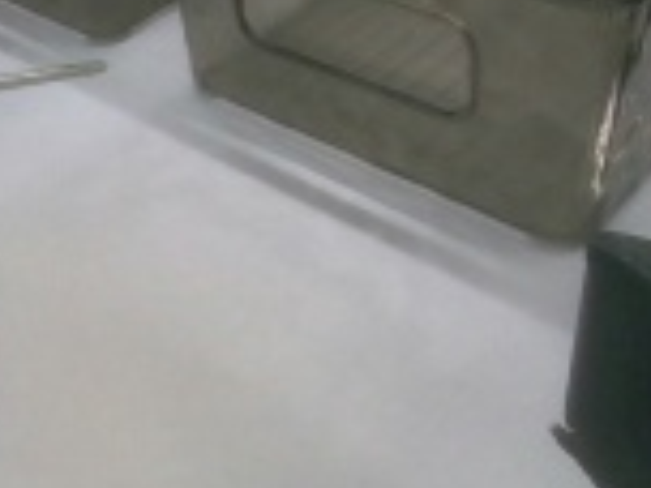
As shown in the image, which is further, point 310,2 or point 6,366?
point 310,2

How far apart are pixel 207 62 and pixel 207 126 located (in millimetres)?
23

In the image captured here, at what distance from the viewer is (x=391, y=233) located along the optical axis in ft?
0.901

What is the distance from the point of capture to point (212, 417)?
0.230 metres

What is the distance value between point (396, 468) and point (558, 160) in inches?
3.52

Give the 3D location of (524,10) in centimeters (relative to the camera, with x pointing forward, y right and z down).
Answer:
(22.3, 4.5, -5.4)

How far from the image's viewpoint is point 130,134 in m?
0.316

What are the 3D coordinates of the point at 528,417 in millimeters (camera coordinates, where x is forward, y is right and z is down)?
(228, 46, 40)

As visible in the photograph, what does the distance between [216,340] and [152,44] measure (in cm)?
15.6

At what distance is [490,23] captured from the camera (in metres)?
0.232

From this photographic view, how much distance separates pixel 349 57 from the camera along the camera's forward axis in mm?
286

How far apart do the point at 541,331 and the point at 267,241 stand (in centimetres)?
8.0

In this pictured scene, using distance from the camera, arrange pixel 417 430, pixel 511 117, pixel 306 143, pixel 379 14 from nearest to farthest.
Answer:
pixel 417 430 < pixel 511 117 < pixel 379 14 < pixel 306 143

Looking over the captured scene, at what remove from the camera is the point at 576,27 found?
21.9 centimetres

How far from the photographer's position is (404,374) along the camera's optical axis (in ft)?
0.780

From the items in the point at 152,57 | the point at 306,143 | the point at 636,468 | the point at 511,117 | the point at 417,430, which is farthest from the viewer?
the point at 152,57

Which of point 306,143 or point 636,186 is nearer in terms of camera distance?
point 636,186

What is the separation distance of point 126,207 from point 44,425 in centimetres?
8.3

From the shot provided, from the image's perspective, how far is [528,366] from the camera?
0.782 ft

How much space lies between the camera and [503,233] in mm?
272

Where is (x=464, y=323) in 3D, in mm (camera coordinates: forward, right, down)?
(250, 35, 20)

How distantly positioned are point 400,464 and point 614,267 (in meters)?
0.133
